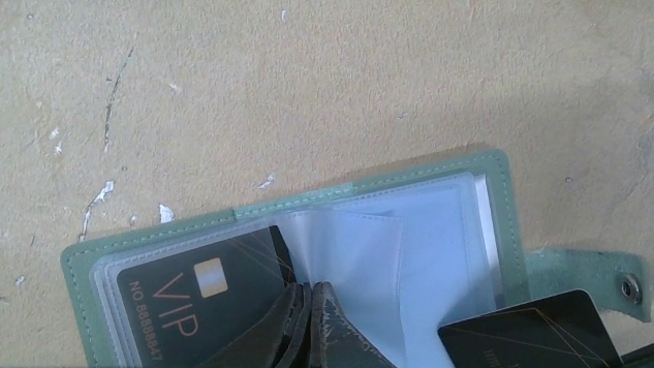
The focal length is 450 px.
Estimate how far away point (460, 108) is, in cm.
16.6
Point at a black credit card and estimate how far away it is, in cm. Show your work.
Position in the image: (198, 294)
Opposite edges: (130, 326), (294, 278)
Size in pixels = sqrt((294 - 130)^2 + (326 - 278)^2) = 171 px
Real size ≈ 5.3 cm
Distance from the camera = focal length * real size / size in pixels = 450 * 5.3 / 171 = 13.9 cm
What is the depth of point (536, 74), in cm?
16.9
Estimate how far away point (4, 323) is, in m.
0.150
